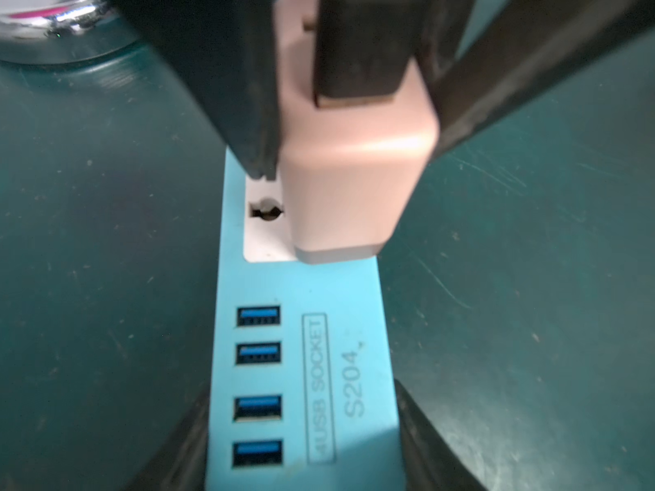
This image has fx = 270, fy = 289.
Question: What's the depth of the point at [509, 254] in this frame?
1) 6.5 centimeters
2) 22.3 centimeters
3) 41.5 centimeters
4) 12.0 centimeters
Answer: 4

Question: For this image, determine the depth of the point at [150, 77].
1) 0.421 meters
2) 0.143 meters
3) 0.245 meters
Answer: 2

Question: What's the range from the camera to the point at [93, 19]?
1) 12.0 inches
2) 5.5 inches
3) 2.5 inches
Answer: 2

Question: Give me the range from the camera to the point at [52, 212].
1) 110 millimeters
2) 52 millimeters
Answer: 1

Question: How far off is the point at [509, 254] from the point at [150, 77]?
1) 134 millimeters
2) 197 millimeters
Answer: 2

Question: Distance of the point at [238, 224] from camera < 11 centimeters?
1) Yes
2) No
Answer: 1

